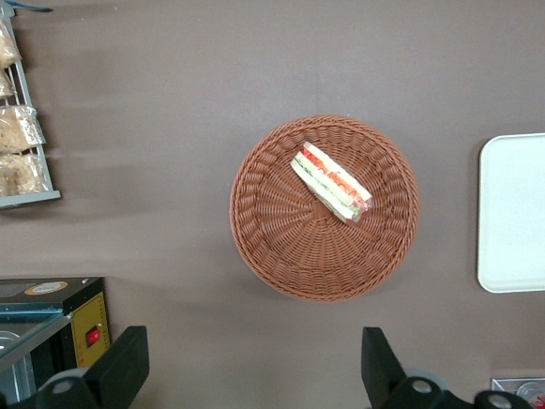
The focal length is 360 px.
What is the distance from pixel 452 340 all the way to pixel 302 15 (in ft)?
1.997

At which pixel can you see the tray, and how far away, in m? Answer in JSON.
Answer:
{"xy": [532, 211], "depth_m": 0.590}

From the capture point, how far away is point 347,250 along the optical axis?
0.608 metres

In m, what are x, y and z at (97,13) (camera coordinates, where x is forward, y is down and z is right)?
(0.603, -0.307, -0.282)

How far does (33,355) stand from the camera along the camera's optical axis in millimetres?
531

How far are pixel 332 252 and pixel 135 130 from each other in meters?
0.390

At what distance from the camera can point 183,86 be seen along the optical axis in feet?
1.993

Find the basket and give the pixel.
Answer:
(325,207)

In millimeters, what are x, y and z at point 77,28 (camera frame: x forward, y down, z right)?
(608, -285, -316)

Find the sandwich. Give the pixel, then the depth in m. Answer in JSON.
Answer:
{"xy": [331, 182], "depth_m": 0.520}

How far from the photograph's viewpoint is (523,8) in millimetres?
557

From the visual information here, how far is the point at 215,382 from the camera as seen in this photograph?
670mm

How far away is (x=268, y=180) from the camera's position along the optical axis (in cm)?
60.3

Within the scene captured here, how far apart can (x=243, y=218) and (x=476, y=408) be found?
0.505 meters

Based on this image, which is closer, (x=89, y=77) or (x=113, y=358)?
(x=113, y=358)

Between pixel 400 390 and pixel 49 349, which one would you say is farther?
pixel 49 349

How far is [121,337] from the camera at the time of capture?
0.135 meters

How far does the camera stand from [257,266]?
23.08 inches

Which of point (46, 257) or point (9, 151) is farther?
point (46, 257)

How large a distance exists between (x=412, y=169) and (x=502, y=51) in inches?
8.96
